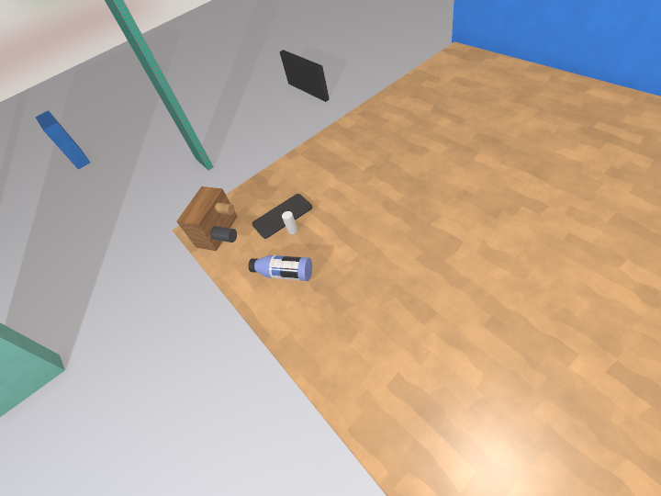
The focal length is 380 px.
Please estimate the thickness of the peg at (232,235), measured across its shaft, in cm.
3.2
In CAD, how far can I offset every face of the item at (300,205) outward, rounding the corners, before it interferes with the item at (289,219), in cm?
1.0
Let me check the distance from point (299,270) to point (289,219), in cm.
14.2
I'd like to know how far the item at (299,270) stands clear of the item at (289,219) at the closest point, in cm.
8.6
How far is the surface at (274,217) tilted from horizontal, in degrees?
0
